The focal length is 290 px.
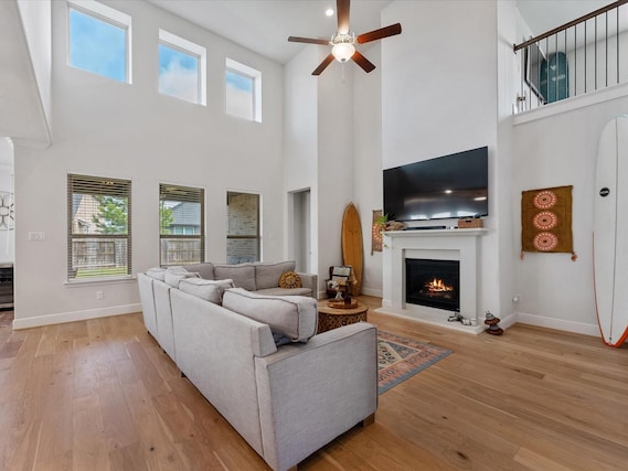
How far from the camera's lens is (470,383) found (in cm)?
243

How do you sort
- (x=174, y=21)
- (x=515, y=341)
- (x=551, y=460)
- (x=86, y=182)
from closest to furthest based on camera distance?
(x=551, y=460)
(x=515, y=341)
(x=86, y=182)
(x=174, y=21)

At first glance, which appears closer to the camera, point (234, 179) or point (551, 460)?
point (551, 460)

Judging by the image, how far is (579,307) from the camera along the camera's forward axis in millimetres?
3680

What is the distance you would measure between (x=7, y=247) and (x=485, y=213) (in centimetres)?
784

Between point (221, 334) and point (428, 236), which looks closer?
point (221, 334)

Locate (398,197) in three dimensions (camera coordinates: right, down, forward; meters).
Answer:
(1.32, -0.59, 4.65)

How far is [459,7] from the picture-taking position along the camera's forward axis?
13.3 ft

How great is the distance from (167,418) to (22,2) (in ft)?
8.95

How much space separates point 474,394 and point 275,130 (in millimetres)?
5824

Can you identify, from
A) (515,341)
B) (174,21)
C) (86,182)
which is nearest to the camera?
(515,341)

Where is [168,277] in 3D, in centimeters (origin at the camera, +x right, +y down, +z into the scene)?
(-142, 41, 275)

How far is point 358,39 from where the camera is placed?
3.26 m

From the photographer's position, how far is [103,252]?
14.2ft

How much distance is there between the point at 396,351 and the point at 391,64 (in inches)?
172

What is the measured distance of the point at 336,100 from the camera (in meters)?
6.13

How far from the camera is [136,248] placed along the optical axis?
456 cm

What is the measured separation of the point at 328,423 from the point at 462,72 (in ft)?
14.7

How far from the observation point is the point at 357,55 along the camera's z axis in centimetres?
348

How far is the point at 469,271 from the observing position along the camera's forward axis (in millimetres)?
3893

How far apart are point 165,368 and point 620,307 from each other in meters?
4.57

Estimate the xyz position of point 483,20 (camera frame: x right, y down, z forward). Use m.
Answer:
(2.16, -2.76, 3.86)
